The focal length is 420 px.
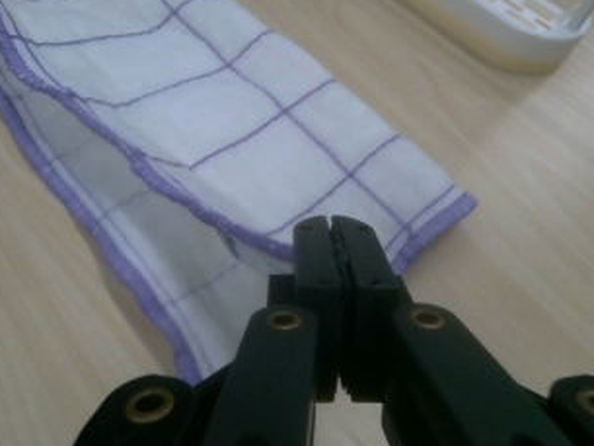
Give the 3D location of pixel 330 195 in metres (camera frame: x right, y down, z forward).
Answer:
(0.015, -0.012, 0.189)

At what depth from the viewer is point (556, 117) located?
23.7 centimetres

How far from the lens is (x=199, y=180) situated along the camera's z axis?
183mm

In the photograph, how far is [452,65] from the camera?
0.819ft

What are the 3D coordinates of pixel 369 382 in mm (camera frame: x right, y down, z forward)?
(13, 29, 77)

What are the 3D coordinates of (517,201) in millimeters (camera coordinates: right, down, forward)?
(104, -10, 202)

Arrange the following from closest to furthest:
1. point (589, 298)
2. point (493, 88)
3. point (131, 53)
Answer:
point (589, 298)
point (131, 53)
point (493, 88)

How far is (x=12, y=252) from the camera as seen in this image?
159 millimetres

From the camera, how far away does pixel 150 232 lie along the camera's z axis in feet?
0.550

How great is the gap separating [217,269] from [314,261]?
0.284 ft

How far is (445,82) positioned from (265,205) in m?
0.135

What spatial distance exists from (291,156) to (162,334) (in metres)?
0.096

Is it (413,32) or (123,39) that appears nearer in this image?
(123,39)

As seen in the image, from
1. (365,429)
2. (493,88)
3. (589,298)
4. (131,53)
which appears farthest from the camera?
(493,88)

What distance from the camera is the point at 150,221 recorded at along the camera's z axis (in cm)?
17.0

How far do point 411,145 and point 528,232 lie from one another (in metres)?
0.067

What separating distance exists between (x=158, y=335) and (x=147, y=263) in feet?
0.094

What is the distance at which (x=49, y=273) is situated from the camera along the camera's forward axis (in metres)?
0.156

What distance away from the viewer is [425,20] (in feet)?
0.883

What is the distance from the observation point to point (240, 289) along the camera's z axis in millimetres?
161

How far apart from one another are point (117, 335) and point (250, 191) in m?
0.078

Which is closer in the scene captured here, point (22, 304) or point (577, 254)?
point (22, 304)

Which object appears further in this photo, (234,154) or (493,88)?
(493,88)
